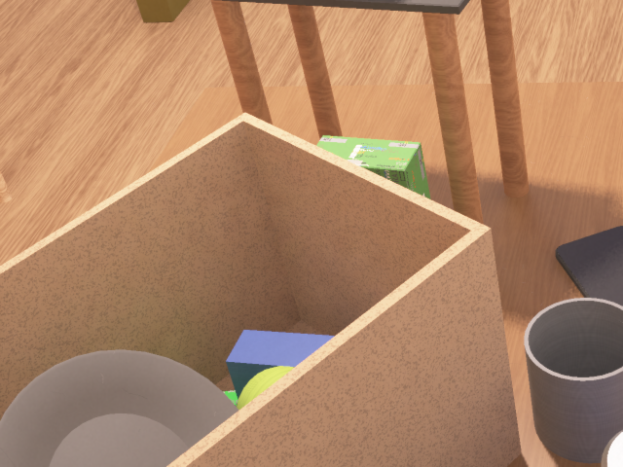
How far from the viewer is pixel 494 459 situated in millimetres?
812

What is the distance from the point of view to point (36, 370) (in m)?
0.826

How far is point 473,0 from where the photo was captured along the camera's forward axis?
2.693m

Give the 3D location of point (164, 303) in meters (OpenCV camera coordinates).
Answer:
(-0.118, 0.056, 0.886)

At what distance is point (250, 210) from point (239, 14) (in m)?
0.181

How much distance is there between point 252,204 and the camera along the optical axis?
35.79 inches

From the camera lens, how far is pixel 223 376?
37.82 inches

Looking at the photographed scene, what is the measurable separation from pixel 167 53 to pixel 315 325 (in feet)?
6.378

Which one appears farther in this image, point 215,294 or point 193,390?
point 215,294

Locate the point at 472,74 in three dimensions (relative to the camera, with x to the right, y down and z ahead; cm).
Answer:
(35.4, -35.0, 242.7)

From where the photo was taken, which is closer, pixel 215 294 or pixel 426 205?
pixel 426 205

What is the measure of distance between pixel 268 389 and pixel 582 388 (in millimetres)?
253

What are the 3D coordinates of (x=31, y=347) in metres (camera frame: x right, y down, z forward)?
(-0.207, 0.085, 0.816)

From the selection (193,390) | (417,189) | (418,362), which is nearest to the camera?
(418,362)

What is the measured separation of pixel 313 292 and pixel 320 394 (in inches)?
11.68

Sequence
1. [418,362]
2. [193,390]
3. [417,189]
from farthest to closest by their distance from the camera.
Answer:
1. [417,189]
2. [193,390]
3. [418,362]

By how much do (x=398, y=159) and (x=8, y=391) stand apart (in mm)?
342

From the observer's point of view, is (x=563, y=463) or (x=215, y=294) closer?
(x=563, y=463)

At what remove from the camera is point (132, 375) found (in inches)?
30.84

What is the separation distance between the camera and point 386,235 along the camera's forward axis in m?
0.794

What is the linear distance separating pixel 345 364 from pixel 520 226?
43.5 cm

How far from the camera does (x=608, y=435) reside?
0.796 metres

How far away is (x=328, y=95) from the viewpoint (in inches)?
44.20
